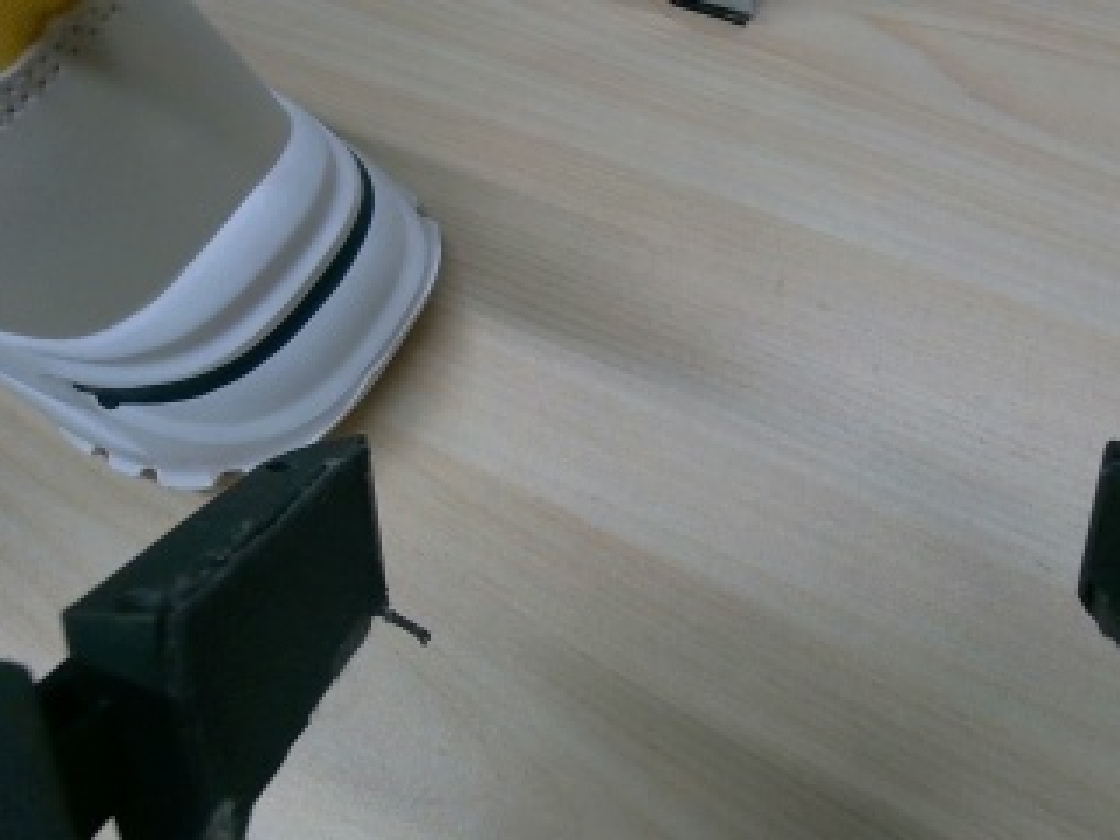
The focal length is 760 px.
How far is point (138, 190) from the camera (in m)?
0.113
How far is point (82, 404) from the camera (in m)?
0.135
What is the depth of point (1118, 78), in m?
0.185
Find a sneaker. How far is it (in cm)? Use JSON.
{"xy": [180, 257], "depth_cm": 12.0}
